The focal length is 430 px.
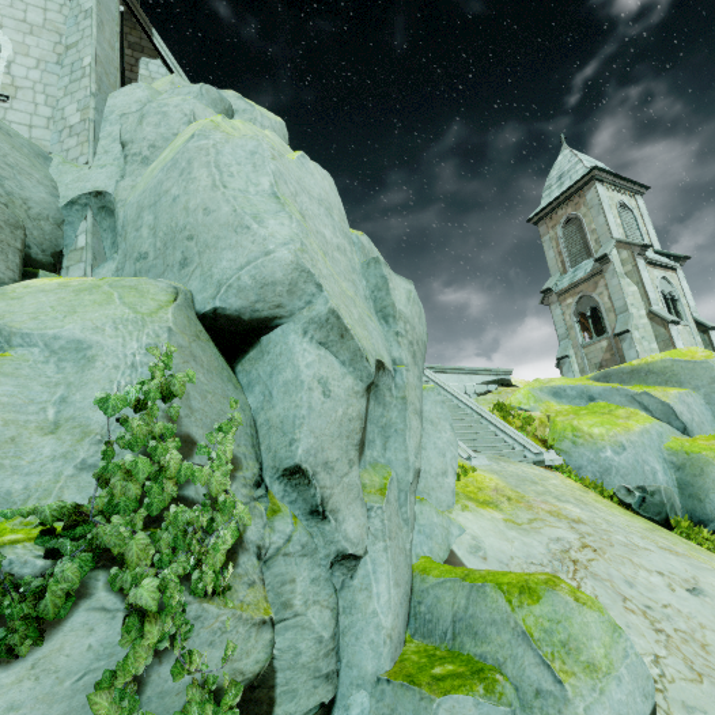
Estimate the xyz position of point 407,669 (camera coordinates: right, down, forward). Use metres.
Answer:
(0.57, 3.50, 4.83)

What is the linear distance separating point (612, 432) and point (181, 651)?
46.3 feet

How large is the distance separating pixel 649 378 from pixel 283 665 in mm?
18577

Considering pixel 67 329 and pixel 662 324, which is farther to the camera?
pixel 662 324

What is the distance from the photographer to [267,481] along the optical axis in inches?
189

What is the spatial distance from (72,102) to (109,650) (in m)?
12.6

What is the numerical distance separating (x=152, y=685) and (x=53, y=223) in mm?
9216

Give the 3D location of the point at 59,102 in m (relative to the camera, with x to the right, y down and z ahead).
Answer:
(-7.26, -6.22, 11.01)

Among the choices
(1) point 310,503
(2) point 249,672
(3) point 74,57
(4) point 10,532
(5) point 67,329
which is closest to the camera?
(4) point 10,532

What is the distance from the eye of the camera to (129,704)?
2503mm

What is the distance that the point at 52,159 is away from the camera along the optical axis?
33.7 feet

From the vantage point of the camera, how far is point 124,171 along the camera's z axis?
363 inches

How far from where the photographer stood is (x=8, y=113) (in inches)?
413

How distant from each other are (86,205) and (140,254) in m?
5.15

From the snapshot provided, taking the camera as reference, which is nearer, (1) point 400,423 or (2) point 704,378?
(1) point 400,423

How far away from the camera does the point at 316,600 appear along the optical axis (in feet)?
14.8

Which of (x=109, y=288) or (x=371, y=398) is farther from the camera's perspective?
(x=371, y=398)

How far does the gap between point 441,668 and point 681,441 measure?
42.9ft

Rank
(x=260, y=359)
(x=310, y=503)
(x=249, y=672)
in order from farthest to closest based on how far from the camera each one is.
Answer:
(x=260, y=359) > (x=310, y=503) > (x=249, y=672)

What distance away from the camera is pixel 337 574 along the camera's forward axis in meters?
4.94

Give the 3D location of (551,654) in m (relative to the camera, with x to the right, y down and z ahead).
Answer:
(2.06, 3.16, 4.51)

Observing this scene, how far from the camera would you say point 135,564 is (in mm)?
2732

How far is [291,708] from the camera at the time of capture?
417 cm
